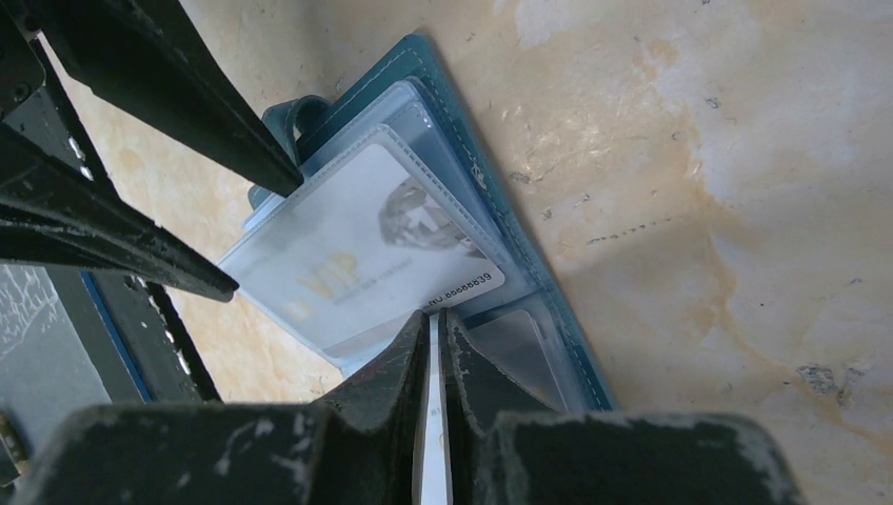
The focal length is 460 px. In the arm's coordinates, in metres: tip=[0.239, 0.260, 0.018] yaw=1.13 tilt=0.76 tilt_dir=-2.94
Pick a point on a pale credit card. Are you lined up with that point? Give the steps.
Pale credit card: at (361, 255)
Where the gripper would land if lowered straight down: (444, 312)
Offset right in the picture: about -0.014 m
Offset up in the picture: about 0.024 m
Picture right, in the arm's axes = (cos(yaw), sin(yaw)) = (cos(1.13), sin(1.13)) = (0.427, 0.904)
Picture up, in the arm's axes = (-sin(yaw), cos(yaw)) = (-0.904, 0.427)
Move = offset right * picture right + offset up * picture up = -0.014 * (0.427, 0.904) + 0.024 * (-0.904, 0.427) = (-0.028, -0.002) m
Goal = tip + move = (0.239, 0.260) + (-0.028, -0.002) = (0.211, 0.258) m
Length of the move = sqrt((-0.028)^2 + (-0.002)^2) = 0.028 m
Lined up (within 0.02 m)? 0.028 >= 0.02, so no
